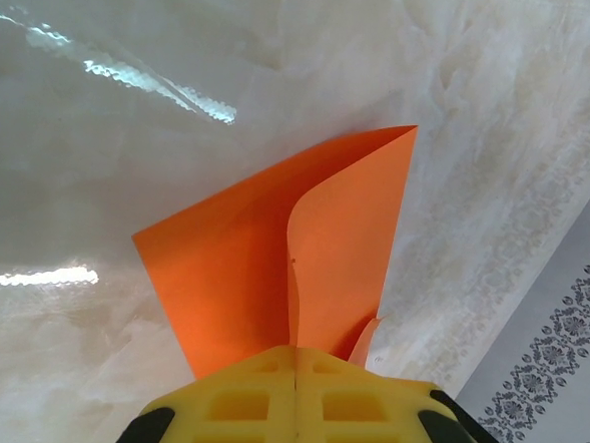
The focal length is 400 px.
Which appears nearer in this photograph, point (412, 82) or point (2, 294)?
point (2, 294)

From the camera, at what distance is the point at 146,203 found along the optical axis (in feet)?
0.297

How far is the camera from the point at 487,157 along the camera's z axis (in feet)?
0.710

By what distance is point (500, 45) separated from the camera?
0.165m

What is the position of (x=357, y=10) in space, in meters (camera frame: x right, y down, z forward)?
(0.016, -0.055, 0.103)

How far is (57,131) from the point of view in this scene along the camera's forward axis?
0.071 meters

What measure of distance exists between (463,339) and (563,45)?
0.321 m

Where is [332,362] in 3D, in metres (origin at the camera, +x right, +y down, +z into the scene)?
(0.008, 0.029, 0.081)

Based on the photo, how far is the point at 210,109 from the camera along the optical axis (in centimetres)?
9.0

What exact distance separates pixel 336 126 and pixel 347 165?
0.55 inches

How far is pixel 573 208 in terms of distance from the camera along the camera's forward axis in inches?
19.66

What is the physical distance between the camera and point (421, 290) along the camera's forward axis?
25.1 centimetres

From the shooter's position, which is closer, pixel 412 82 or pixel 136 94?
pixel 136 94

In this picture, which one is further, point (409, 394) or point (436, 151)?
point (436, 151)

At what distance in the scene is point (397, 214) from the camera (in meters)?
0.169

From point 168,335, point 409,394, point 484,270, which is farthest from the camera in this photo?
point 484,270

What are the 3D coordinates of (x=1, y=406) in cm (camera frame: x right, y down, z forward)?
(-6.9, 4.4, 9.2)

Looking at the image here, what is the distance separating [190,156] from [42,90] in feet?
0.107

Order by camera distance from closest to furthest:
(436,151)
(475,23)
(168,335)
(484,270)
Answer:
(168,335) → (475,23) → (436,151) → (484,270)

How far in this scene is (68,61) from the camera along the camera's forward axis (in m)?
0.067

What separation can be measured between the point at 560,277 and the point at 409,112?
0.644 metres

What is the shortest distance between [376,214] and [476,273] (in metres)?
0.210

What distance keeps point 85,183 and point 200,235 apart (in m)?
0.033
